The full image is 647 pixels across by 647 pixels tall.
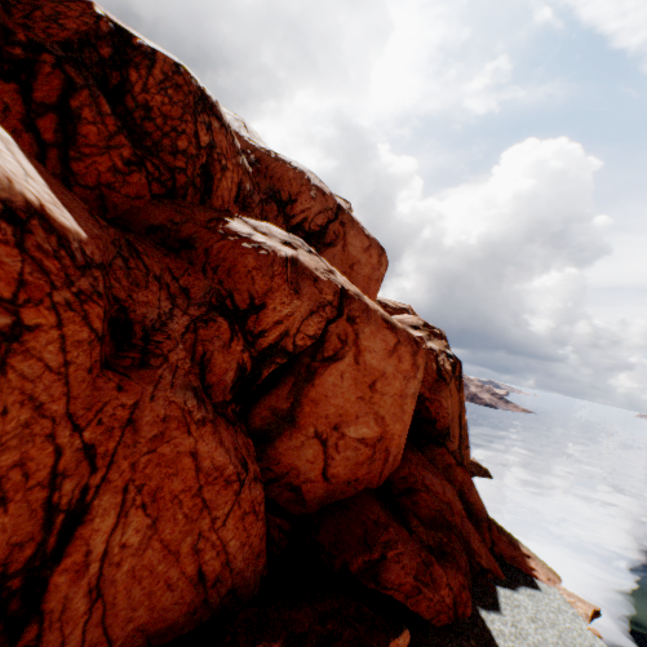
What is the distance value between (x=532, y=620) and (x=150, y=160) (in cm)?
2661

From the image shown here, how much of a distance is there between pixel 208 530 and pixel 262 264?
9558 mm

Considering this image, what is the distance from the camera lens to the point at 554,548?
3314cm

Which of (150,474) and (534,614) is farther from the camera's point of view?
(534,614)

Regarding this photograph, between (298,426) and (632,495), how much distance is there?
59.9 meters

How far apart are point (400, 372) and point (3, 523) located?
18.8 m

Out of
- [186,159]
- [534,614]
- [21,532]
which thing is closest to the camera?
[21,532]

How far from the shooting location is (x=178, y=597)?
11.4m

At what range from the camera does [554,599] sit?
24.0 meters

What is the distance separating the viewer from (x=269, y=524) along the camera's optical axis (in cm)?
1674

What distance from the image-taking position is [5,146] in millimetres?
8446

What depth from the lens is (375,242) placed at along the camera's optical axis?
37.8 meters

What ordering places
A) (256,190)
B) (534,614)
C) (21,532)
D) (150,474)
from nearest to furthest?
(21,532) < (150,474) < (534,614) < (256,190)

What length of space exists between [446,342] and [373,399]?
20351 mm

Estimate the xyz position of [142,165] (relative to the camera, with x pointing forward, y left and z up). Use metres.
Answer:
(15.81, 7.10, 6.15)

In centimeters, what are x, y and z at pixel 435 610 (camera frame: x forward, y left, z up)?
(1646, -440, -1137)

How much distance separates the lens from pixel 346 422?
799 inches

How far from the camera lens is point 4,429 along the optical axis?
707 cm

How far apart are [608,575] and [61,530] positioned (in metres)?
36.4

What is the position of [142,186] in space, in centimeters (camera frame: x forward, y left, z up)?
(1591, 715, 539)

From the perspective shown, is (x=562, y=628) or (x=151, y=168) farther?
(x=562, y=628)

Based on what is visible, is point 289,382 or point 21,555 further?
point 289,382

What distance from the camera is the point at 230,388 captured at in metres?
15.1
